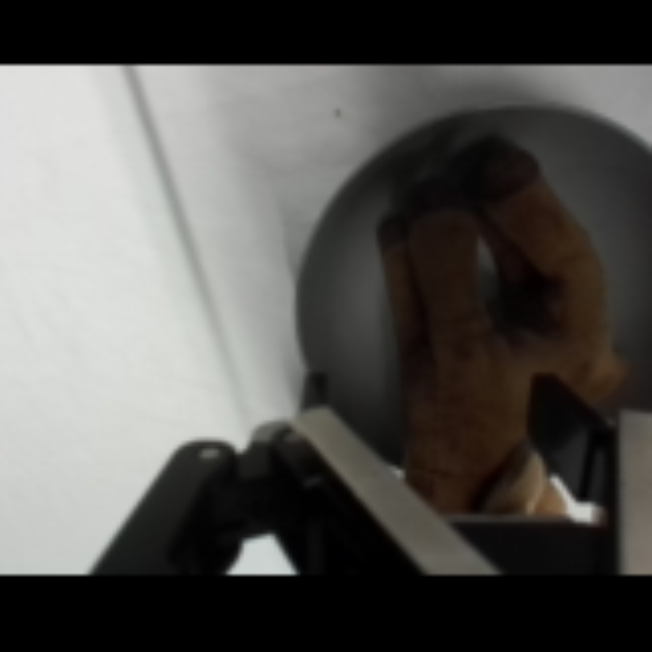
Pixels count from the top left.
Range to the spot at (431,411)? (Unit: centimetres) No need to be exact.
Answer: 20 centimetres.
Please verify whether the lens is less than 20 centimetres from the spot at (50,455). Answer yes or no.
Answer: No.
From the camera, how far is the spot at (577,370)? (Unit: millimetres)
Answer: 201 millimetres.
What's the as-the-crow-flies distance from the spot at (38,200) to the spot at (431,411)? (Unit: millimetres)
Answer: 242 millimetres.
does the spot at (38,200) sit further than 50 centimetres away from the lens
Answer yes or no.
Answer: No.
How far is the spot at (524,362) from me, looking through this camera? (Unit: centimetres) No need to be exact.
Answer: 20 centimetres.
